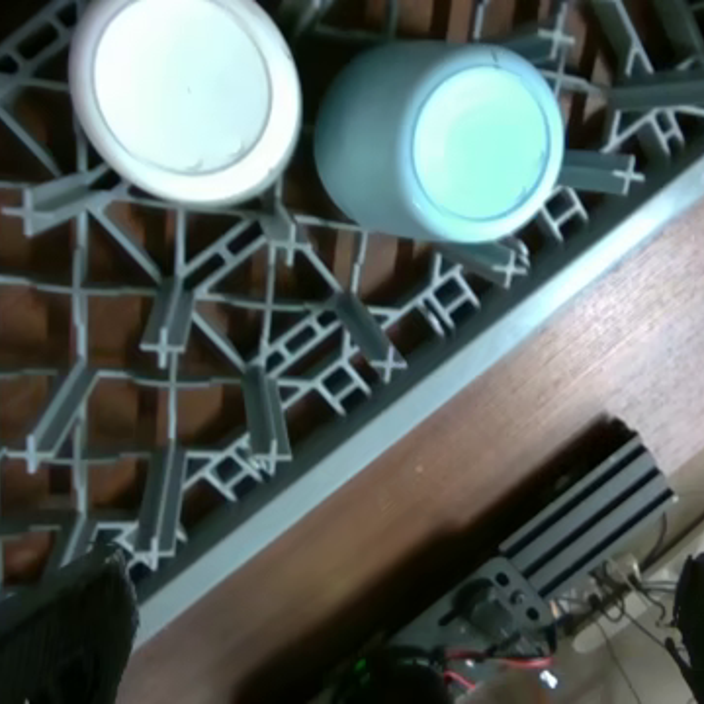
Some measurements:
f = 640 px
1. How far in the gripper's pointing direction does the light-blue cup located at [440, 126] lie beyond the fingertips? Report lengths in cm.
About 12.2cm, forward only.
